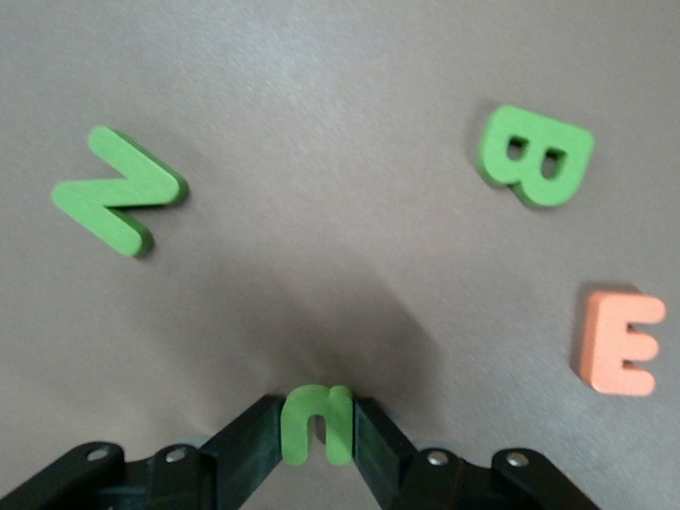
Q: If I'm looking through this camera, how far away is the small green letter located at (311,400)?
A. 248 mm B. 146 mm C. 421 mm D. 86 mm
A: B.
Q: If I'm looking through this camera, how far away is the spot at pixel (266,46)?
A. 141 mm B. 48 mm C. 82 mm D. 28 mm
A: A.
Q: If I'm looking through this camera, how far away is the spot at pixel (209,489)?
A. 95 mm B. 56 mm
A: A.
